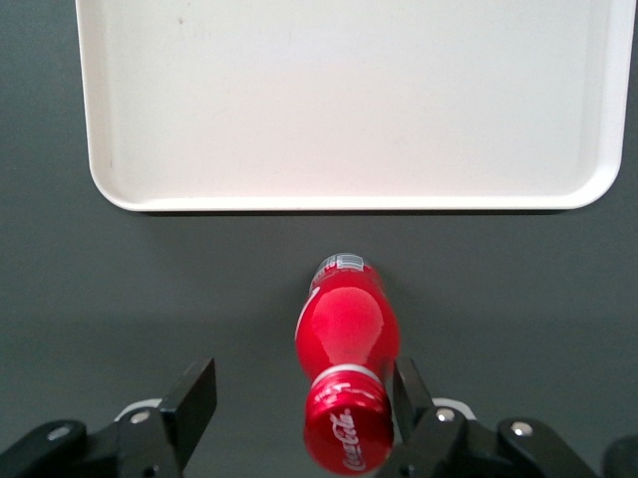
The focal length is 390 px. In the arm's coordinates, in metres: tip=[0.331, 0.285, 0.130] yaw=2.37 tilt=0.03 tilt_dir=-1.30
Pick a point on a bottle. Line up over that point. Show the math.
Bottle: pixel (348, 334)
Going straight down, the gripper lands at: (301, 359)
Error right in the picture ~ 0.020 m
Error up in the picture ~ 0.012 m
Picture right, in the arm's axes = (cos(yaw), sin(yaw)) = (cos(2.37), sin(2.37)) = (-0.717, 0.697)
Picture up, in the arm's axes = (-sin(yaw), cos(yaw)) = (-0.697, -0.717)
Move = error right * picture right + error up * picture up = 0.020 * (-0.717, 0.697) + 0.012 * (-0.697, -0.717) = (-0.023, 0.005) m
Goal = tip + move = (0.331, 0.285) + (-0.023, 0.005) = (0.308, 0.290) m
Distance to move = sqrt((-0.023)**2 + 0.005**2) = 0.024 m
Already lined up (within 0.02 m)? 0.024 >= 0.02, so no
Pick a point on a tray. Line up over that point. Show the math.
Tray: pixel (349, 100)
Going straight down, the gripper lands at: (301, 359)
Error right in the picture ~ 0.027 m
Error up in the picture ~ 0.139 m
Picture right, in the arm's axes = (cos(yaw), sin(yaw)) = (cos(2.37), sin(2.37)) = (-0.717, 0.697)
Picture up, in the arm's axes = (-sin(yaw), cos(yaw)) = (-0.697, -0.717)
Move = error right * picture right + error up * picture up = 0.027 * (-0.717, 0.697) + 0.139 * (-0.697, -0.717) = (-0.116, -0.081) m
Goal = tip + move = (0.331, 0.285) + (-0.116, -0.081) = (0.215, 0.204) m
Distance to move = sqrt((-0.116)**2 + (-0.081)**2) = 0.141 m
Already lined up (within 0.02 m)? 0.141 >= 0.02, so no
